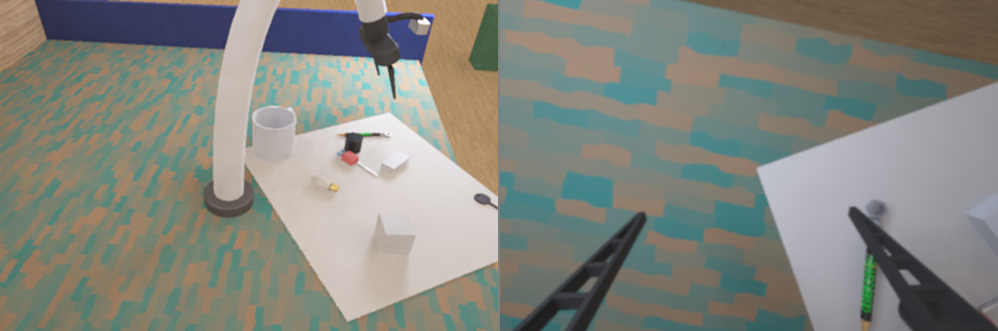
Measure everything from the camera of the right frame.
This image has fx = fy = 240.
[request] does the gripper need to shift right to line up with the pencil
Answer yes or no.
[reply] Yes.
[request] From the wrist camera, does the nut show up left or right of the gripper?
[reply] right
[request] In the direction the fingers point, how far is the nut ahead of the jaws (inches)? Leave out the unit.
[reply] 2.0
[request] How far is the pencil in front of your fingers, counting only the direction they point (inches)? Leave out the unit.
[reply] 0.9
